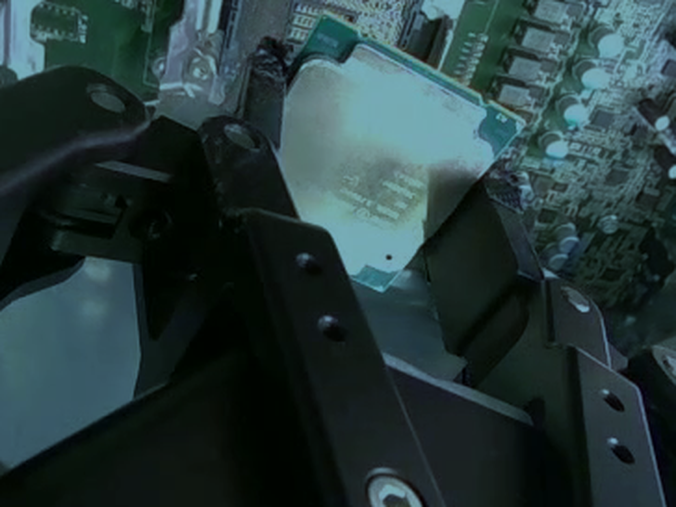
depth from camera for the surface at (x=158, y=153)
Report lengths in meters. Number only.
0.110
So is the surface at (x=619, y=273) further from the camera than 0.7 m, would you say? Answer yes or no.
No
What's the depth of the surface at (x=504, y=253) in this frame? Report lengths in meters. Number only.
0.132
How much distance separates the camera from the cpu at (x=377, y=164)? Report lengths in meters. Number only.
0.139
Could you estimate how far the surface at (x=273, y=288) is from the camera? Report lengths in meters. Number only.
0.082
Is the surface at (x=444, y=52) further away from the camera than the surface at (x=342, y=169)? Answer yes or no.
Yes
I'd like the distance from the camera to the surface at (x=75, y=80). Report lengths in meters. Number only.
0.102
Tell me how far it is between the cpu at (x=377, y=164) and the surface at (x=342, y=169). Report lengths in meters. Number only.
0.007
